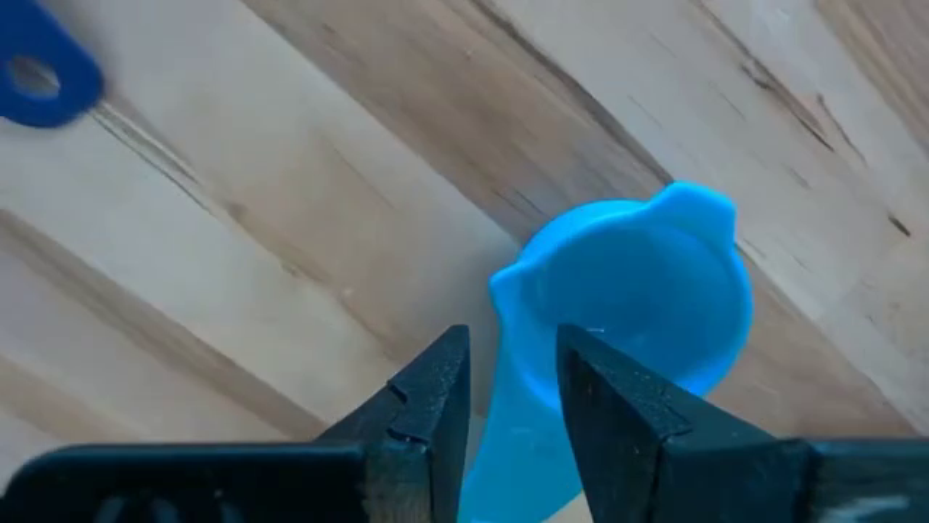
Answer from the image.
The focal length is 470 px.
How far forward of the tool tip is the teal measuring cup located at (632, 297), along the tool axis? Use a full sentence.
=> The approach-axis offset between the TCP and the teal measuring cup located at (632, 297) is 2.3 cm.
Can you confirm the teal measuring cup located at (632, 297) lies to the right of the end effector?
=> Yes.
